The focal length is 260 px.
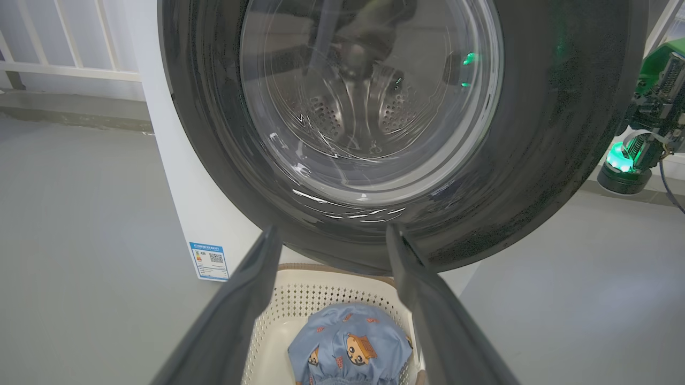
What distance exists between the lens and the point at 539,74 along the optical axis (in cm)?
28.3

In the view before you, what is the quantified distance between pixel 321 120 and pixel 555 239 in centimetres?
95.7

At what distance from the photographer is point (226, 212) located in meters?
0.467

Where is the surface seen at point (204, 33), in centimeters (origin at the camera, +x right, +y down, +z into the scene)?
(-16.1, -18.3, 30.2)

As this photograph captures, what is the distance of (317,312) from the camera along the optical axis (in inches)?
19.99

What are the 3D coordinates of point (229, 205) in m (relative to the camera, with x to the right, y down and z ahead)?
(-0.196, 0.029, 0.459)

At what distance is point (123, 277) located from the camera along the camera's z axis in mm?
580

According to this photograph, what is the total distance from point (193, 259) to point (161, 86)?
1.148 feet

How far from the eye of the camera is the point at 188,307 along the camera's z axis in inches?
21.30

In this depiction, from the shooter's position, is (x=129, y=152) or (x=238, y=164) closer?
(x=238, y=164)

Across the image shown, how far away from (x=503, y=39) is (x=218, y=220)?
50.0cm

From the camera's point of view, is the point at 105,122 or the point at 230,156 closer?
the point at 230,156

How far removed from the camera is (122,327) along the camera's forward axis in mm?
489

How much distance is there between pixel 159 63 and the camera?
1.099 feet

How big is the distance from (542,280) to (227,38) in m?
0.924

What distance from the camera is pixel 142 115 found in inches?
47.98

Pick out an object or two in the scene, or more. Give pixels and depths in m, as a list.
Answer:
- white slatted railing (69, 72): 1.153 m
- low grey kerb (75, 110): 1.187 m
